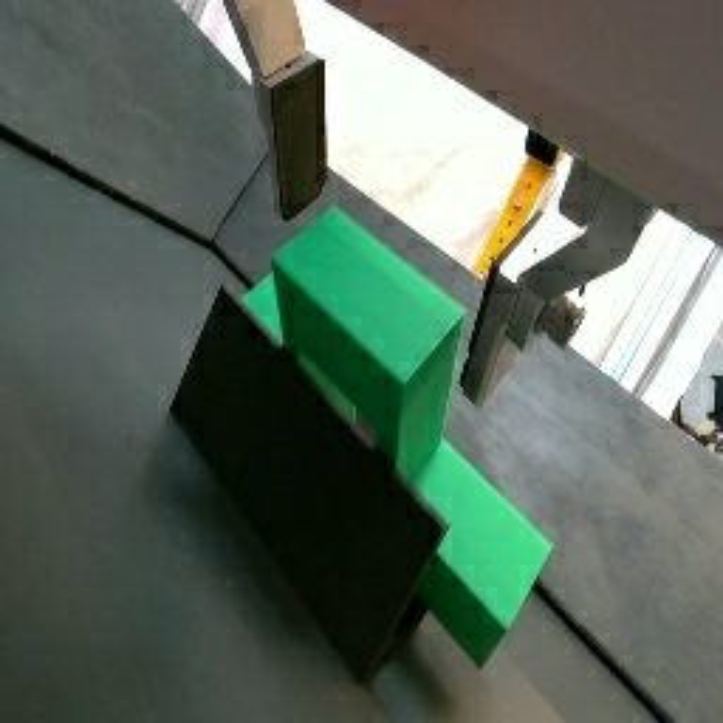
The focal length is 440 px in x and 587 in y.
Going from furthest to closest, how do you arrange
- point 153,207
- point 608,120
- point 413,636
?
point 153,207
point 413,636
point 608,120

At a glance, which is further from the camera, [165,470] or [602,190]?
[165,470]

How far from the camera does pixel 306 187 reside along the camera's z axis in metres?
0.156

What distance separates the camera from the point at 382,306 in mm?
140

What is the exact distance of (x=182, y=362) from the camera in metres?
0.244

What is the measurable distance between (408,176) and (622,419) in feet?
1.215

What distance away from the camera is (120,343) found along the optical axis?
8.45 inches

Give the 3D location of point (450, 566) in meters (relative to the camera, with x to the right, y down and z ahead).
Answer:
(0.035, 0.053, 0.156)

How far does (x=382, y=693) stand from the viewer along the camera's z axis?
148 mm

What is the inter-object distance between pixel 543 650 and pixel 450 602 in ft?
0.423

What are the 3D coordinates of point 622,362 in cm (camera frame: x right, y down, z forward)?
(29.8, -0.2, 48.5)

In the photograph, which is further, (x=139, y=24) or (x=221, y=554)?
(x=139, y=24)

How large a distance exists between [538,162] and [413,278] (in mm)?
471

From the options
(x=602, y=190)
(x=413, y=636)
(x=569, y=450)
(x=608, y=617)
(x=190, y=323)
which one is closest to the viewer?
(x=602, y=190)

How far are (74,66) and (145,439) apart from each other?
34.8 centimetres

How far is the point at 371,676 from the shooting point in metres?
0.150

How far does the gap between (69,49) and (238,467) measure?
373 mm

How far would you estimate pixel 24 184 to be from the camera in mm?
294

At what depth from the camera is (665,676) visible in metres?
0.300

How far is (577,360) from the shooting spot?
449mm

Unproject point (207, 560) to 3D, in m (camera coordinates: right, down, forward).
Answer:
(-0.047, 0.048, 0.143)

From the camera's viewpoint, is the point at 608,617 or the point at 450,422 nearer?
the point at 608,617
